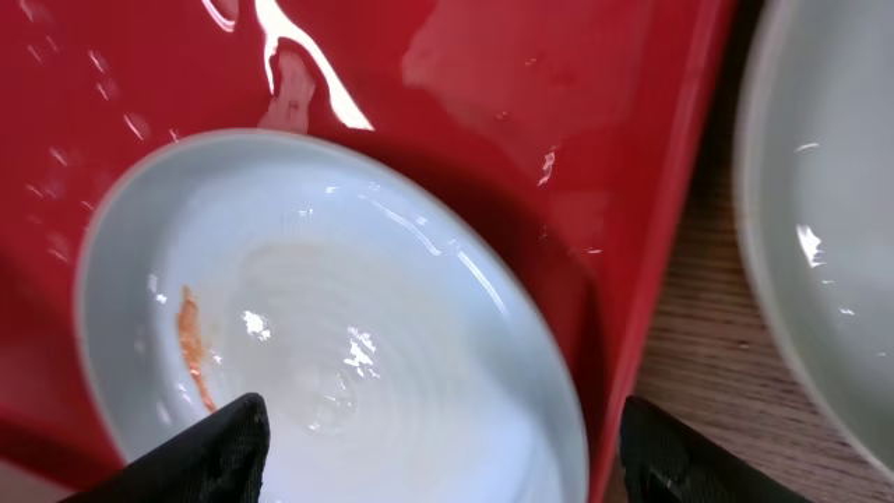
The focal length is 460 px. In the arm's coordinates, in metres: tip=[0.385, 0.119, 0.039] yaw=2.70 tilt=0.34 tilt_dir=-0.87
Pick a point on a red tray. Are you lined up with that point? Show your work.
Red tray: pixel (525, 102)
Spot straight below the gripper: (488, 326)
Gap right in the picture ≈ 0.008 m
Gap up in the picture ≈ 0.063 m
Picture right, in the arm's axes = (cos(yaw), sin(yaw)) = (cos(2.70), sin(2.70)) = (-0.904, 0.427)
Picture up, in the arm's axes = (-sin(yaw), cos(yaw)) = (-0.427, -0.904)
Move = gap right × picture right + gap up × picture up = 0.008 × (-0.904, 0.427) + 0.063 × (-0.427, -0.904) = (-0.034, -0.054) m
Target = tip + move = (0.385, 0.119) + (-0.034, -0.054) = (0.351, 0.065) m
Distance to move = √((-0.034)² + (-0.054)²) = 0.064 m
Lined up (within 0.02 m)? 0.064 ≥ 0.02, so no
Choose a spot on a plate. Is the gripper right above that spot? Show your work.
Plate: pixel (261, 236)
Spot straight below the gripper: (488, 326)
Gap right in the picture ≈ -0.080 m
Gap up in the picture ≈ 0.021 m
Picture right, in the arm's axes = (cos(yaw), sin(yaw)) = (cos(2.70), sin(2.70)) = (-0.904, 0.427)
Picture up, in the arm's axes = (-sin(yaw), cos(yaw)) = (-0.427, -0.904)
Move = gap right × picture right + gap up × picture up = -0.080 × (-0.904, 0.427) + 0.021 × (-0.427, -0.904) = (0.063, -0.053) m
Target = tip + move = (0.385, 0.119) + (0.063, -0.053) = (0.448, 0.066) m
Distance to move = √(0.063² + (-0.053)²) = 0.082 m
Lined up (within 0.02 m)? 0.082 ≥ 0.02, so no
